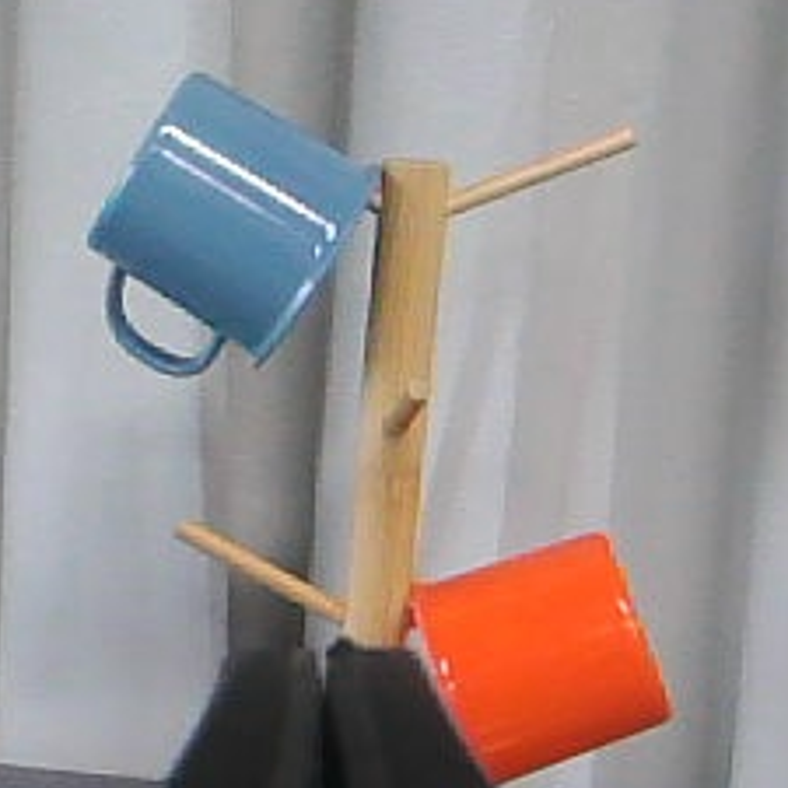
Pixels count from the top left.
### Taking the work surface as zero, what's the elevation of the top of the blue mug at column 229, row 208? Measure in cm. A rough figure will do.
30

